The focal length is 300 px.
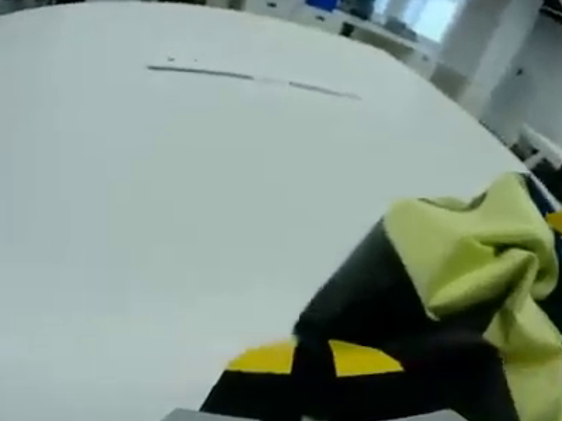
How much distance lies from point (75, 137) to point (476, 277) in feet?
0.896

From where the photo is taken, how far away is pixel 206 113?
249mm

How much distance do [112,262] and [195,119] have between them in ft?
0.490

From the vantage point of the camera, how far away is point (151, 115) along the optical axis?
0.745 ft

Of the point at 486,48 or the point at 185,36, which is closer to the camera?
the point at 185,36

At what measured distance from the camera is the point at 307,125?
0.282 metres

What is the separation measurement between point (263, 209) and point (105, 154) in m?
0.118

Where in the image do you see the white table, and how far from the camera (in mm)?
(103, 208), 149 mm

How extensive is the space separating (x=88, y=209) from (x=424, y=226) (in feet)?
0.605

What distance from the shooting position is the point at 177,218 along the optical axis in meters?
0.159

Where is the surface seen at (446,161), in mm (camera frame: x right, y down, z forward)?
(206, -62, 330)

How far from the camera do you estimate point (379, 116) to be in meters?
0.365

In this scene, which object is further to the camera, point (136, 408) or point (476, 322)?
point (476, 322)

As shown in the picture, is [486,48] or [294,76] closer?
[294,76]

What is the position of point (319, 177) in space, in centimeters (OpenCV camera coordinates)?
(2.9, -2.5, 22.3)

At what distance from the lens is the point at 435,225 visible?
141 mm

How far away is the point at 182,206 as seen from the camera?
0.166 meters

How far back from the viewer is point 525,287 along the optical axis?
115 mm
